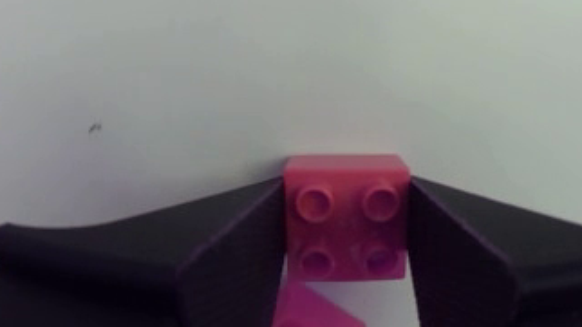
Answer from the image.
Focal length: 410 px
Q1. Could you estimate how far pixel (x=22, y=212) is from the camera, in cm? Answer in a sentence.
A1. The range from the camera to pixel (x=22, y=212) is 14.6 centimetres.

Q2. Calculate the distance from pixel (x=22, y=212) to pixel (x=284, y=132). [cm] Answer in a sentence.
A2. As the crow flies, pixel (x=22, y=212) to pixel (x=284, y=132) is 12.0 centimetres.

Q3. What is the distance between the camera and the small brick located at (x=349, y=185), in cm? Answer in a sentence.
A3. The small brick located at (x=349, y=185) has a depth from the camera of 9.6 centimetres.

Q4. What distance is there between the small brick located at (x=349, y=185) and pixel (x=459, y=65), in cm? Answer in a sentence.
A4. The vector from the small brick located at (x=349, y=185) to pixel (x=459, y=65) has a length of 4.8 centimetres.

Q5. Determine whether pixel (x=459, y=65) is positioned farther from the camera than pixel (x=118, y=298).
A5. Yes.

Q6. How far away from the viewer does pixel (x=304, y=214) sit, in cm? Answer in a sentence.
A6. Measured from the camera, pixel (x=304, y=214) is 9.7 centimetres away.

